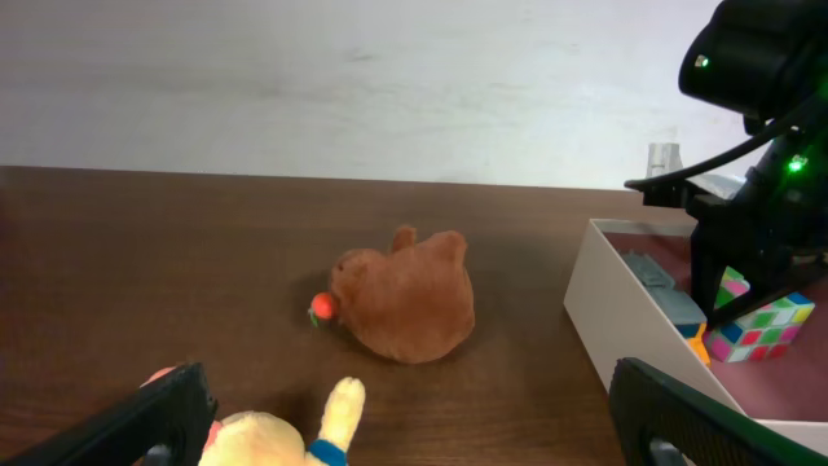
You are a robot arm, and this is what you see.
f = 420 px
With pixel x growing to the right, is the gripper's x-coordinate smaller or larger than the yellow plush toy at <256, 440>'s in the camera image?
[a] smaller [b] larger
b
After rotating this photo by 360 degrees, is the yellow plush toy at <256, 440> to the left or right of the brown plush toy at <401, 291>?
[a] right [b] left
b
If the camera moved only as far as the yellow plush toy at <256, 440> is away, would it still fall short of the brown plush toy at <401, 291>?
[a] yes [b] no
a
Considering only the brown plush toy at <401, 291> and the yellow plush toy at <256, 440>, is the brown plush toy at <401, 291> in the foreground or the background?
[a] the background [b] the foreground
a
If the picture were mirrored top-to-bottom, would the brown plush toy at <401, 291> then sit nearer the bottom edge than the yellow plush toy at <256, 440>?
[a] no [b] yes
b
If the photo is revealed on screen with an upward wipe, which of the brown plush toy at <401, 291> or the yellow plush toy at <256, 440> shows up first?
[a] the brown plush toy [b] the yellow plush toy
b
